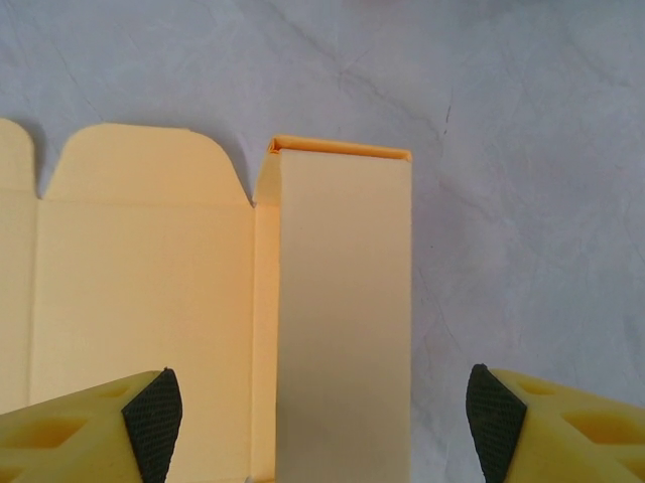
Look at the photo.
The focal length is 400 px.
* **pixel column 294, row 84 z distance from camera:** 22 centimetres
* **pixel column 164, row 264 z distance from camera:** 20 centimetres
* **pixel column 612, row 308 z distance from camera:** 26 centimetres
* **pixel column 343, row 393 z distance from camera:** 11 centimetres
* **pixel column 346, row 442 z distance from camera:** 11 centimetres
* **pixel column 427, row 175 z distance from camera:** 23 centimetres
